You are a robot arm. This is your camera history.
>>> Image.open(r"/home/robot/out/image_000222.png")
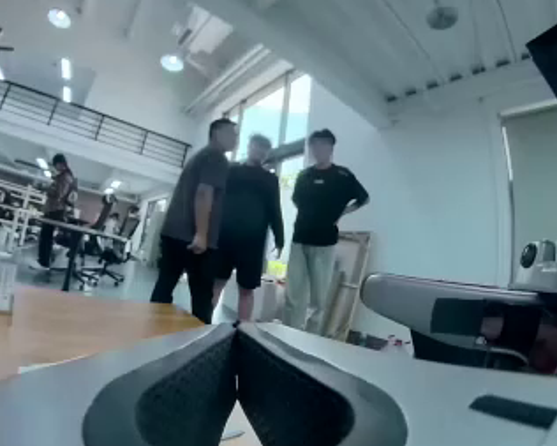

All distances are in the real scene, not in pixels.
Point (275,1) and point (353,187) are 1.45 meters apart.
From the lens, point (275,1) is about 1.46 meters away.
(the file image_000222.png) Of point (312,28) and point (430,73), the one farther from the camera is point (430,73).
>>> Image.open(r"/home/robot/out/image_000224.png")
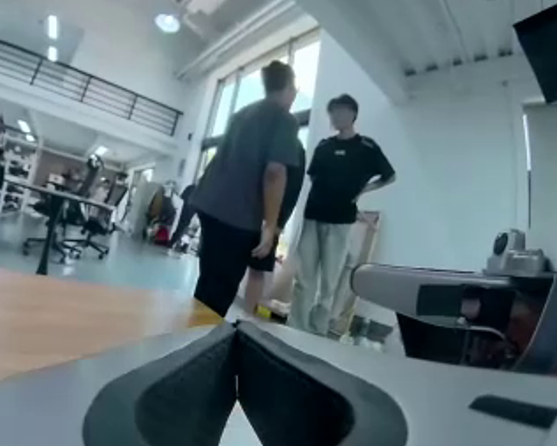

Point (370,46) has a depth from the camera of 1.90 meters.
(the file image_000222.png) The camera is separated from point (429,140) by 2.46 meters.
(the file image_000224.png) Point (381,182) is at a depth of 1.81 meters.
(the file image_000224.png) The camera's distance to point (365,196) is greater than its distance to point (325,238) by 0.86 meters.
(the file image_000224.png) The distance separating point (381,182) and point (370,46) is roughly 1.15 meters.
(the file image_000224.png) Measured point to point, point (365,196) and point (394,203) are 0.30 meters apart.
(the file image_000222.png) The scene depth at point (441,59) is 2.03 meters.
